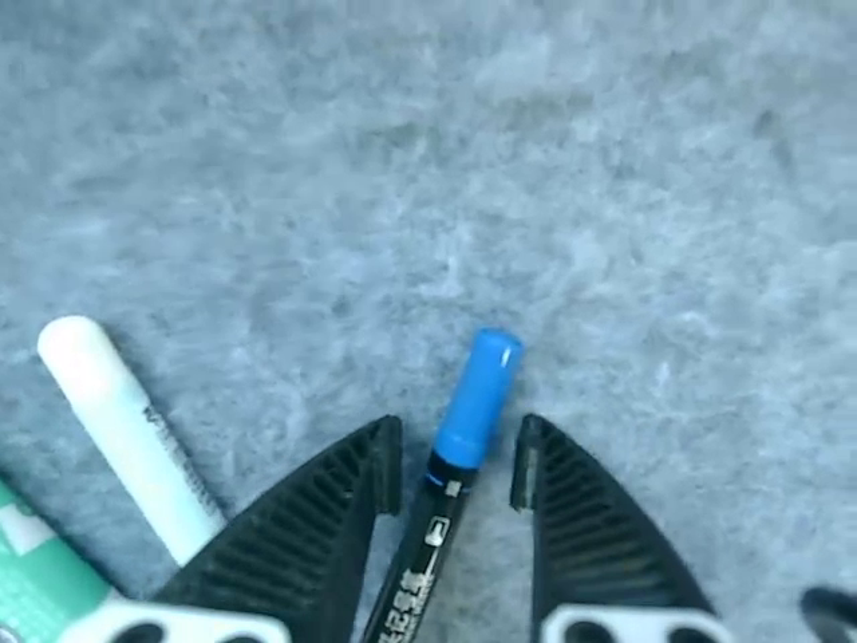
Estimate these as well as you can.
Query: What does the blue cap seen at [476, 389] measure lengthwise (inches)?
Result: The object referred to as the blue cap seen at [476, 389] is roughly 1 inch long.
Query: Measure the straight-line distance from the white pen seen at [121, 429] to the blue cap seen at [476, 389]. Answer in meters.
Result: As the crow flies, the white pen seen at [121, 429] to the blue cap seen at [476, 389] is 0.07 meters.
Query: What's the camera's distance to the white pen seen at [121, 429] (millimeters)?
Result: The white pen seen at [121, 429] lies at roughly 116 millimeters from the camera.
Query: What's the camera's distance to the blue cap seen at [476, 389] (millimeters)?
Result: In this image, the depth of the blue cap seen at [476, 389] is roughly 112 millimeters.
